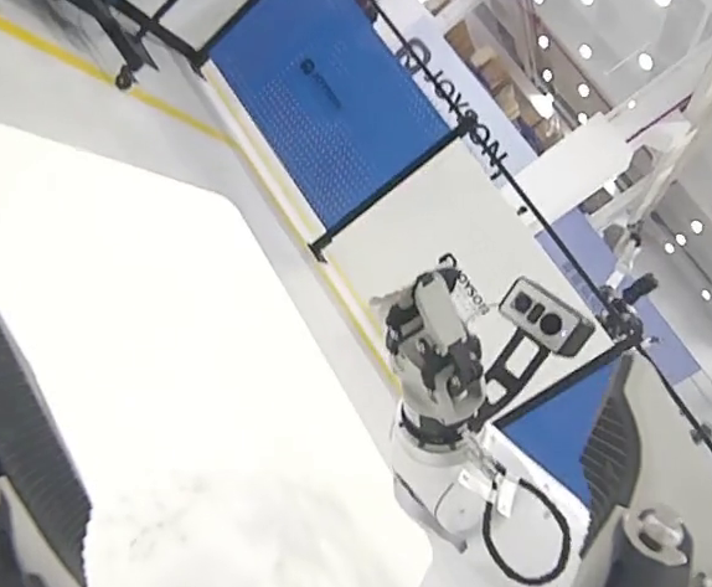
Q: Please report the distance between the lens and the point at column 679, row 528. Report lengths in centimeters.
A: Somewhere near 8.5 cm.
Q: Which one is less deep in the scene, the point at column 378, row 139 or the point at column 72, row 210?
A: It's the point at column 72, row 210.
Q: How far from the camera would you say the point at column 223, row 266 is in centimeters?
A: Its depth is about 73.4 cm.
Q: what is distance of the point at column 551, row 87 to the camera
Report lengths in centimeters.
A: About 629.2 cm from the camera.
